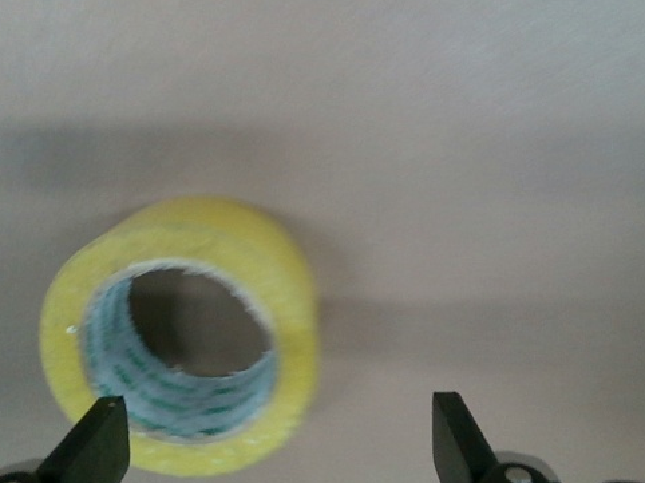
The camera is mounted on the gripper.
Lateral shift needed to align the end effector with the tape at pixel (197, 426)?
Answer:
left by 3.9cm
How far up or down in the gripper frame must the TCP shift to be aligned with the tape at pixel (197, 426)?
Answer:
down by 3.6cm
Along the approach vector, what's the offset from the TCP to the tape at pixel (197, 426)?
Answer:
5.2cm
